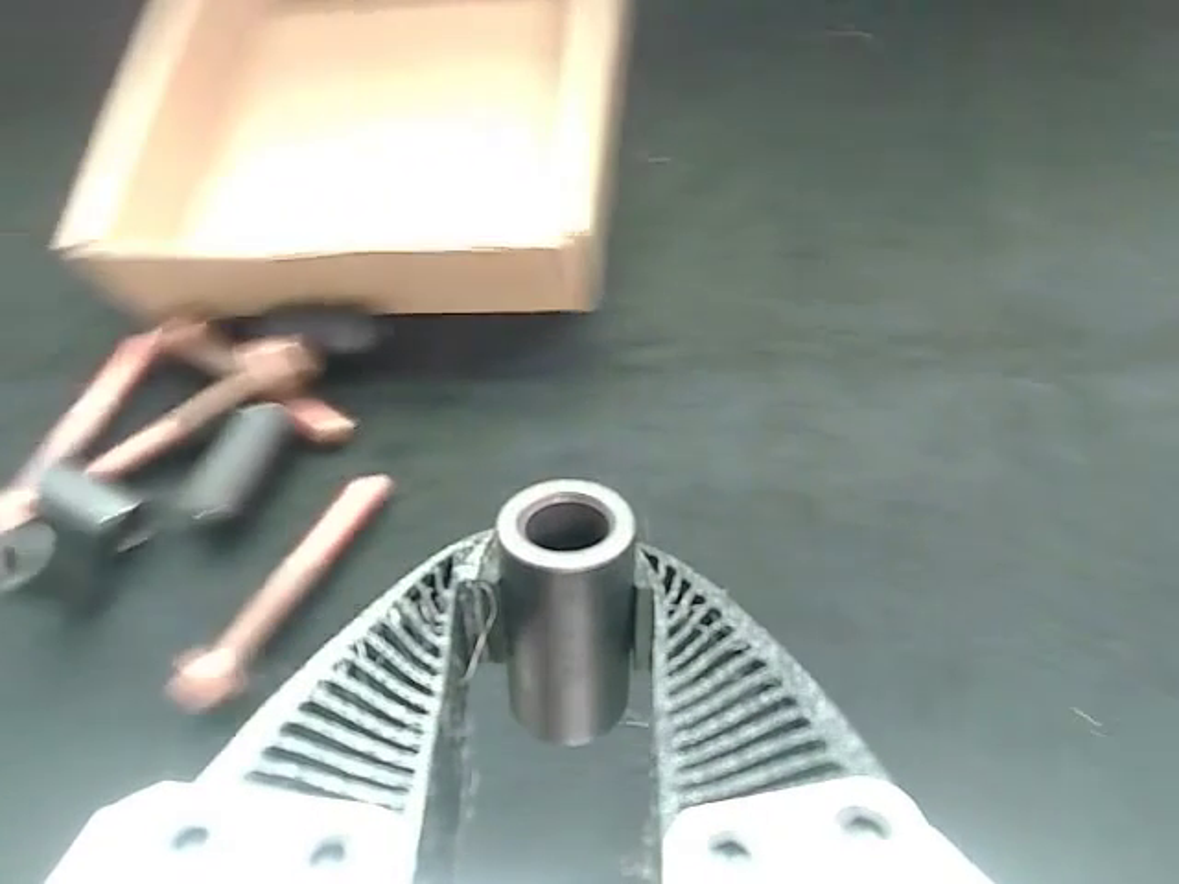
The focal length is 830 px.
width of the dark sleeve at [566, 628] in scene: 0.019 m
